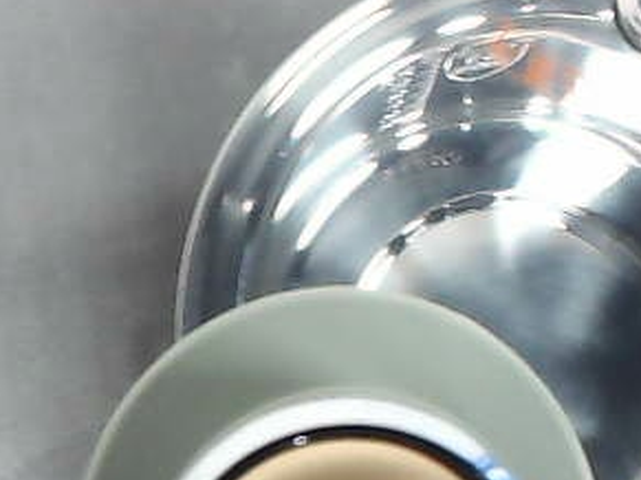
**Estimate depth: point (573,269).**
Roughly 37.0 cm from the viewpoint.

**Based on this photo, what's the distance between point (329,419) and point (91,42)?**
Close to 38.7 cm.

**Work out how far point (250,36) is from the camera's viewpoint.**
Approximately 46.3 cm.

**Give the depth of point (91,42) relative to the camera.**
Roughly 46.0 cm from the viewpoint.

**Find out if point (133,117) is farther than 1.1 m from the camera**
nope

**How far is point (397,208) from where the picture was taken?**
It's roughly 37.7 cm from the lens.

